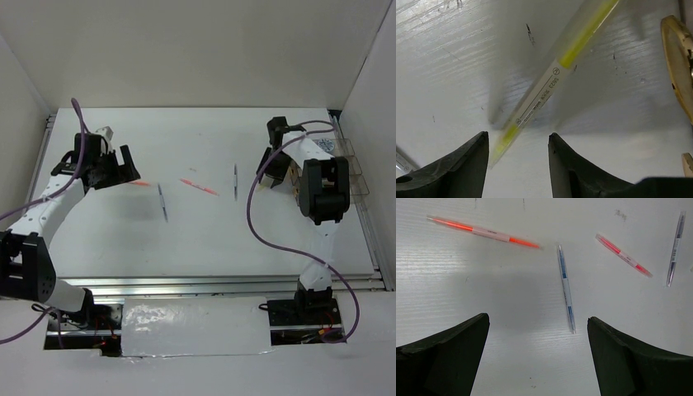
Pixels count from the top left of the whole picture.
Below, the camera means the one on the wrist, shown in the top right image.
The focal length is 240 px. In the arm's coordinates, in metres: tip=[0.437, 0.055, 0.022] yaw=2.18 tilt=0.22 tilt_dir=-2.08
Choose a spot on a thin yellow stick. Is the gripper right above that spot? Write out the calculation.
Thin yellow stick: at (570, 55)
Going straight down, the gripper lands at: (519, 130)
Error right in the picture ≈ 0.027 m
Error up in the picture ≈ 0.056 m
Picture right, in the arm's axes = (cos(yaw), sin(yaw)) = (cos(2.18), sin(2.18)) = (-0.572, 0.820)
Picture up, in the arm's axes = (-sin(yaw), cos(yaw)) = (-0.820, -0.572)
Move = error right * picture right + error up * picture up = 0.027 * (-0.572, 0.820) + 0.056 * (-0.820, -0.572) = (-0.061, -0.010) m
New position = tip + move = (0.437, 0.055) + (-0.061, -0.010) = (0.376, 0.045) m
Length of the move = sqrt((-0.061)^2 + (-0.010)^2) = 0.062 m
Lined up (within 0.02 m)? 0.062 >= 0.02, so no
